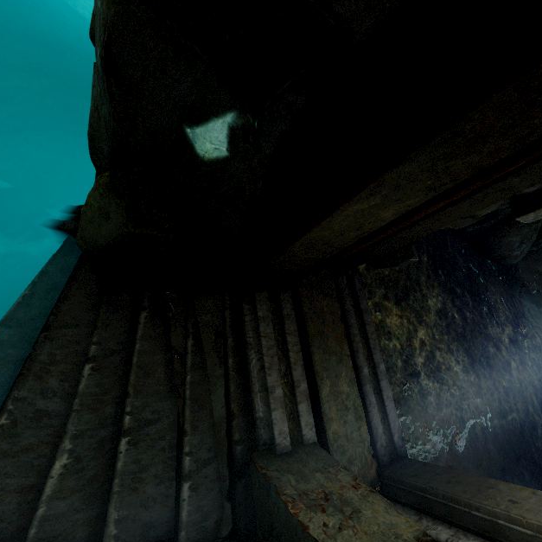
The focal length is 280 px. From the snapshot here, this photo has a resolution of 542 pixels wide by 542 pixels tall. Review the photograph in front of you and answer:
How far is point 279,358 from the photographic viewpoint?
3042mm

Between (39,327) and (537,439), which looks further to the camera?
(537,439)

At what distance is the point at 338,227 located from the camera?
1.99 metres

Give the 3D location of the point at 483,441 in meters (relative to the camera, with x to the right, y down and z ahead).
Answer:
(3.24, 2.59, 4.25)

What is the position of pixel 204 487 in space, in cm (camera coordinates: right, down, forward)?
(-68, 219, 283)

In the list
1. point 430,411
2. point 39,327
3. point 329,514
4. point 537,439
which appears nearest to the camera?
point 329,514

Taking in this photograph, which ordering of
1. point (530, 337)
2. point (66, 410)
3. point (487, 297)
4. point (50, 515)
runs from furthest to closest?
point (530, 337) → point (487, 297) → point (66, 410) → point (50, 515)

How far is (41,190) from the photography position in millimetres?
4565

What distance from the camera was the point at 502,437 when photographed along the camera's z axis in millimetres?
4501

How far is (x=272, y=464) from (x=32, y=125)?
21.1ft

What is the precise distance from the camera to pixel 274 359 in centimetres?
297

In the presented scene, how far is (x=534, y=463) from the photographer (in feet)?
15.4

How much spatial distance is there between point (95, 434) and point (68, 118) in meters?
5.46

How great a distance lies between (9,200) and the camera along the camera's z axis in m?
4.29

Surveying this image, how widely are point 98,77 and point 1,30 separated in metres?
5.28

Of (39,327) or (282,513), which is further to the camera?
(39,327)

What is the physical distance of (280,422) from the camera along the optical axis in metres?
2.77

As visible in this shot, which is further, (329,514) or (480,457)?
(480,457)

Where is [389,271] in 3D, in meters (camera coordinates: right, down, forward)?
(1.86, 0.01, 4.34)

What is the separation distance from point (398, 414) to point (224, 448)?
227cm

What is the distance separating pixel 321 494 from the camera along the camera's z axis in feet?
7.19

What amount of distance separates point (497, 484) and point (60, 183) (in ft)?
22.9

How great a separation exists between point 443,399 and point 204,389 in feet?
11.5
